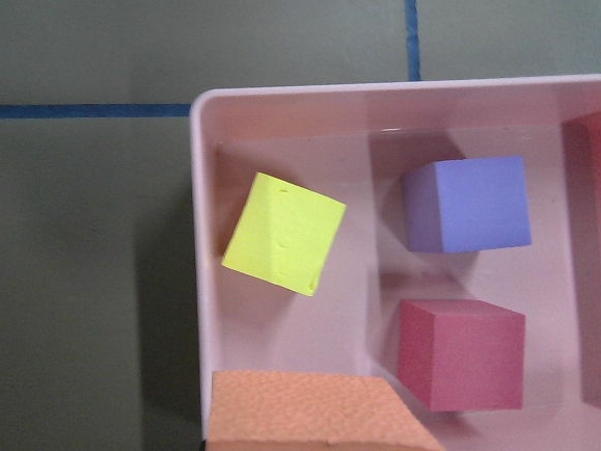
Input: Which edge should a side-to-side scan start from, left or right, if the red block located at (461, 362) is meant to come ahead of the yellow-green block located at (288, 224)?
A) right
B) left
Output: A)
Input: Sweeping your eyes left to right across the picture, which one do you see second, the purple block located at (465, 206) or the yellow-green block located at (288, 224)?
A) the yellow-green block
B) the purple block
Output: B)
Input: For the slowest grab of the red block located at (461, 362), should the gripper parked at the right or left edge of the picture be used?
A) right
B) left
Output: B)
